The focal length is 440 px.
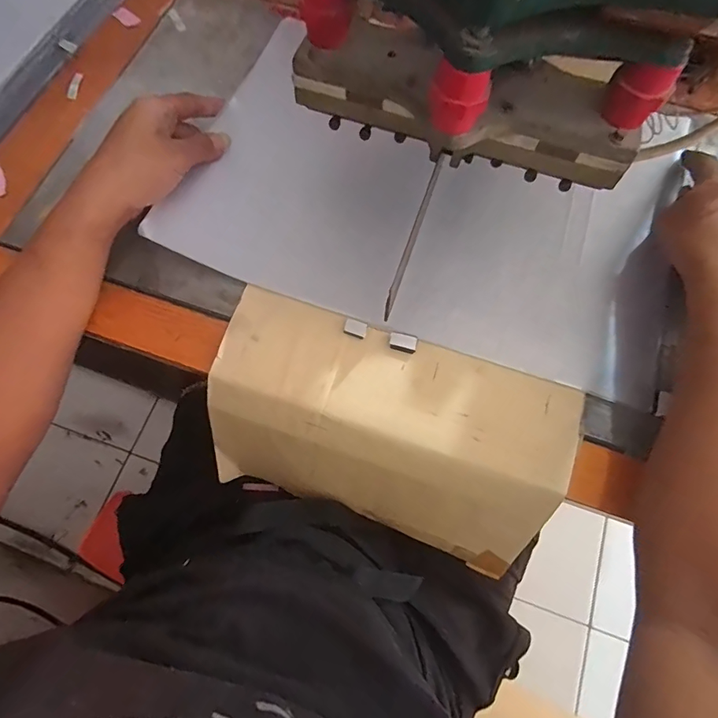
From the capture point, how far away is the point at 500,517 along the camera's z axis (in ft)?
1.244

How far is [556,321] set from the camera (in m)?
0.383

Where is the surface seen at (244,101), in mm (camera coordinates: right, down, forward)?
(-119, -266, 454)

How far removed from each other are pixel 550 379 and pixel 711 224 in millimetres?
161

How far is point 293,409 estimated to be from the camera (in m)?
0.370

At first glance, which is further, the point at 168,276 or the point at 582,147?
the point at 168,276

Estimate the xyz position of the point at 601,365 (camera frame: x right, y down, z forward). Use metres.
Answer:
(0.206, 0.006, 0.373)

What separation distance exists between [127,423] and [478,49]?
1.239 meters

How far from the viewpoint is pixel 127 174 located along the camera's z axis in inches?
14.21

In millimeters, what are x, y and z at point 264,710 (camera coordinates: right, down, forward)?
(-52, 194, 242)

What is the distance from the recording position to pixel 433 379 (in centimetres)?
36.9

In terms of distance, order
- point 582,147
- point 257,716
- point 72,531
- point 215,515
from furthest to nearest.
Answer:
point 72,531 > point 215,515 > point 582,147 > point 257,716

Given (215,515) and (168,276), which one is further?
(215,515)

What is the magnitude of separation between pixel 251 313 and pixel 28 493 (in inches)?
43.73

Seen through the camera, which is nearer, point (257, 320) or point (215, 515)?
point (257, 320)

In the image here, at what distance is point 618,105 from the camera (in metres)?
0.298

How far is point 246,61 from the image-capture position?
49.7cm

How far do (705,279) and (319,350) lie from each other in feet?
0.970

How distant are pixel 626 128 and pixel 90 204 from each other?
40.7 cm

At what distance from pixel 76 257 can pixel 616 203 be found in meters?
0.492

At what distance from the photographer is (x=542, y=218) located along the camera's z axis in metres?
0.420

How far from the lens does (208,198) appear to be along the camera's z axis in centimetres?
42.9

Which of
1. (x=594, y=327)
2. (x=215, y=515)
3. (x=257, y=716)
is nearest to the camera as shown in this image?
(x=257, y=716)
